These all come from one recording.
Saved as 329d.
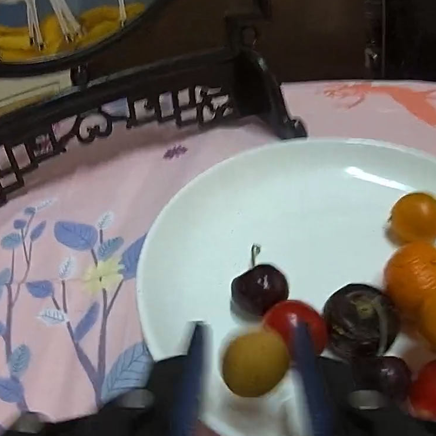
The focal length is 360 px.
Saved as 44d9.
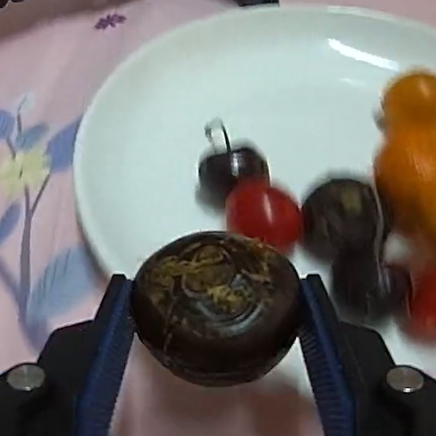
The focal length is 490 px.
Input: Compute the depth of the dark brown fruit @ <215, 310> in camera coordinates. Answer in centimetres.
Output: ~10.3 cm.
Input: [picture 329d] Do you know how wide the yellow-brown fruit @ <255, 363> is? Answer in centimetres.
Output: ~2.4 cm.
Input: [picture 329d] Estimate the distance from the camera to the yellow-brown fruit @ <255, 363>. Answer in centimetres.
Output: ~11.2 cm.
